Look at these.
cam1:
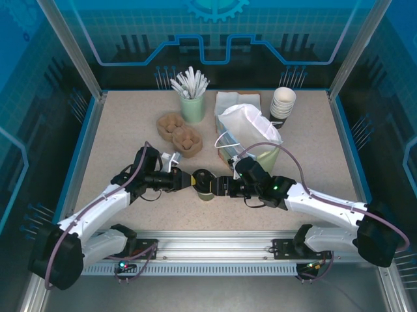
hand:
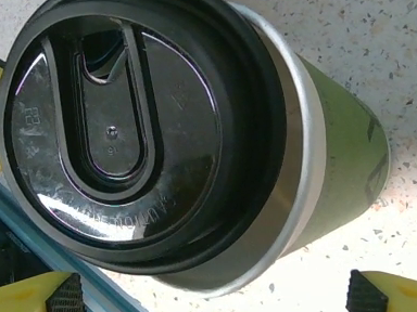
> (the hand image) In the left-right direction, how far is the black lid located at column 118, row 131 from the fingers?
I'd say 2.6 centimetres to the left.
